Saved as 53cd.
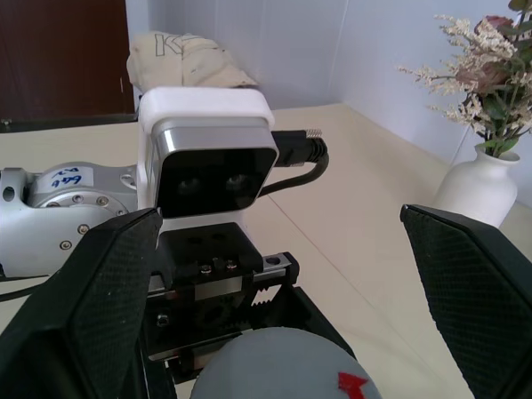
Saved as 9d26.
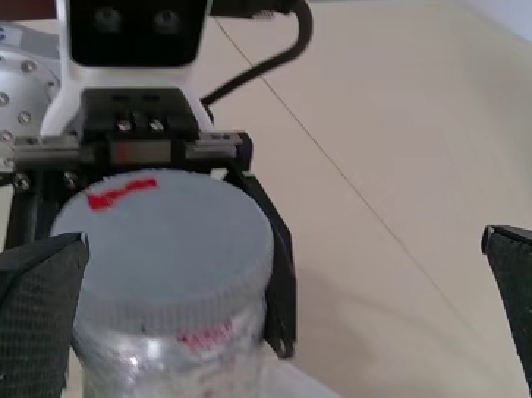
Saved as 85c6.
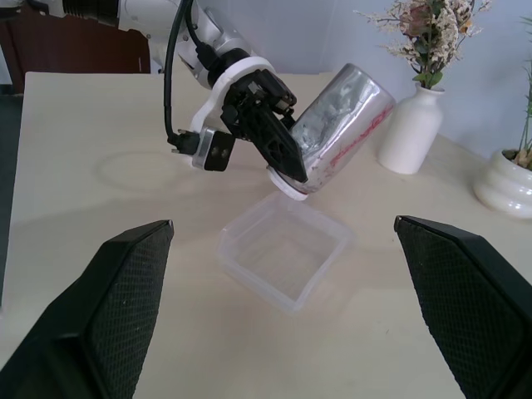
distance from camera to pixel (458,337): 2.8 in
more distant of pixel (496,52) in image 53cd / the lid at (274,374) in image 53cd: pixel (496,52) in image 53cd
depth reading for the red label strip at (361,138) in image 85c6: 10.5 in
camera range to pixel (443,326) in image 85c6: 3.0 in
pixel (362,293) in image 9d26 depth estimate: 15.3 in
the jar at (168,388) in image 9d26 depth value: 5.0 in
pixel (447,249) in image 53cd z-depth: 3.2 in
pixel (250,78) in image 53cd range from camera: 48.0 in
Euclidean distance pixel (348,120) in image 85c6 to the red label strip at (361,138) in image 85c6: 0.8 in
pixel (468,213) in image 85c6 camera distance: 19.5 in
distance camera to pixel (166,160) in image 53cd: 4.3 in
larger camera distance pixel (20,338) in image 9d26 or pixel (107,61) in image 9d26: pixel (107,61) in image 9d26
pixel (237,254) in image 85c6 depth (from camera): 13.7 in
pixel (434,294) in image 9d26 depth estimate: 15.6 in
